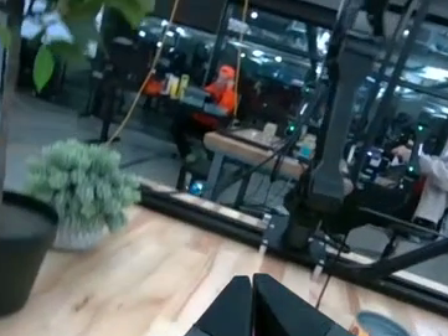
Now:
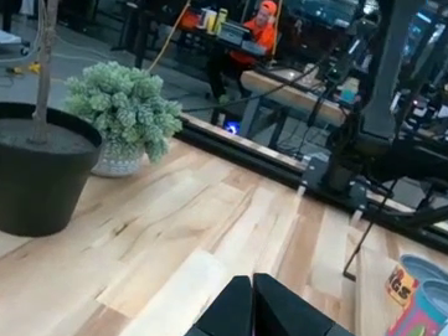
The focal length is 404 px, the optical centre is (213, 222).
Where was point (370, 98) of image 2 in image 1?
[321, 158]
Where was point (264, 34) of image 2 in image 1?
[225, 96]
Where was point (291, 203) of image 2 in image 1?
[253, 264]
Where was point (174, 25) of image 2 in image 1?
[139, 91]
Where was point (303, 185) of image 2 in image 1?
[264, 244]
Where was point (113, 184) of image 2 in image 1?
[73, 257]
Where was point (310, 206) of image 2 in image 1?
[272, 264]
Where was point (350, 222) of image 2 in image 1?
[311, 278]
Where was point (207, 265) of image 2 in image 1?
[170, 334]
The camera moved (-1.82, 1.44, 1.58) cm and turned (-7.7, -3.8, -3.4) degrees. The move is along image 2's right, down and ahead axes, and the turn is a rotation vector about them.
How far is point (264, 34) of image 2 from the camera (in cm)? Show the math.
Same point in image 1: (225, 96)
Lens distortion: small
Corrected for the turn = (225, 96) rotated by (7.7, 3.8, 3.4) degrees = (263, 34)
Parallax in x = 263 - 264 = -1 px, too small to triangulate
Depth by eye ≈ 322.5 cm
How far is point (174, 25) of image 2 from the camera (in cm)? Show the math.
Same point in image 1: (139, 91)
Lens distortion: small
Corrected for the turn = (139, 91) rotated by (7.7, 3.8, 3.4) degrees = (173, 26)
Parallax in x = 173 - 174 = -1 px, too small to triangulate
Depth by eye ≈ 345.2 cm
